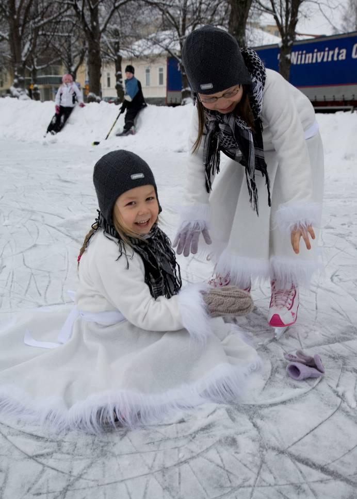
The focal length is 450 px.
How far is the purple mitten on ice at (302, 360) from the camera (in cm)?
181.3
